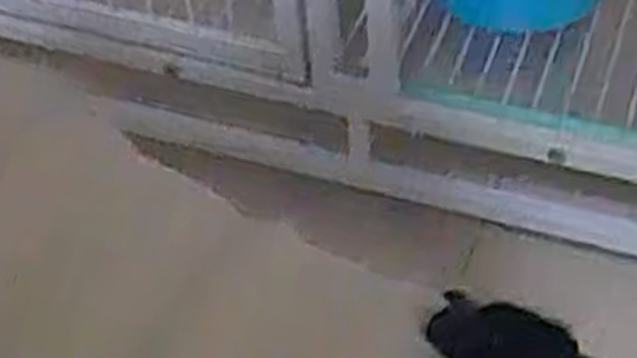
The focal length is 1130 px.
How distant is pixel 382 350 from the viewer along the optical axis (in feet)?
0.77

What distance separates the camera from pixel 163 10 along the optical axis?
0.74 m

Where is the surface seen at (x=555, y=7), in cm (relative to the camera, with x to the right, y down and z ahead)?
(15.4, -11.1, 72.6)

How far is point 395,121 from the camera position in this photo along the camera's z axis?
707 millimetres

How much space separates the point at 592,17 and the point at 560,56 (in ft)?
0.10

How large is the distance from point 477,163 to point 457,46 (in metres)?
0.09

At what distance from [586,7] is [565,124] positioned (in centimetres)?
9.5

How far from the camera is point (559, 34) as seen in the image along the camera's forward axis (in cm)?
73.1

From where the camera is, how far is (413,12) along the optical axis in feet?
2.47

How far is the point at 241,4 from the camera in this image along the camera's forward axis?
745 millimetres

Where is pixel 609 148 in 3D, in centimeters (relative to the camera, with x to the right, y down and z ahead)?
(17.1, -1.8, 66.3)

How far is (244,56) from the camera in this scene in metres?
0.71

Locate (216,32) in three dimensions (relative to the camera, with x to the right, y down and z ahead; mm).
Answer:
(-65, -93, 714)

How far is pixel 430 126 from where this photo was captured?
700 mm

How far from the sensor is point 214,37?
2.348ft
